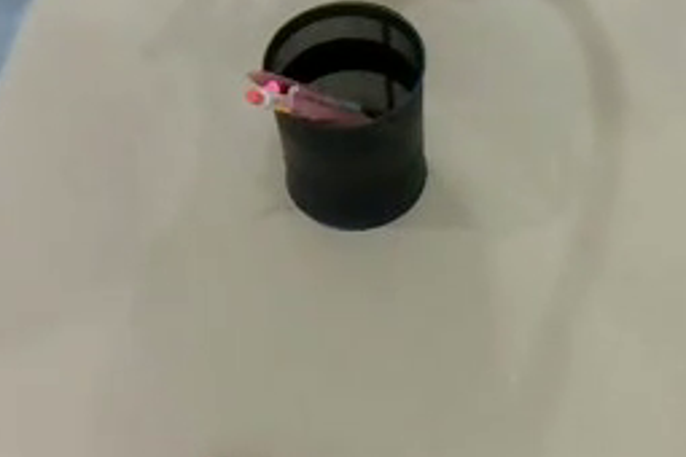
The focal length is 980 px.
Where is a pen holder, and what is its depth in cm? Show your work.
Position in the image: (356, 52)
Edges: (343, 3), (348, 226)
Size in pixels = √((348 - 343)² + (226 - 3)²) = 223 px
True size ≈ 12.3 cm
Distance from the camera = focal length · true size / size in pixels = 980 · 12.3 / 223 = 54.1 cm
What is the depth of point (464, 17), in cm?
60.9
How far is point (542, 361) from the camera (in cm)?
51.3
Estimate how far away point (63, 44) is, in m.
0.623
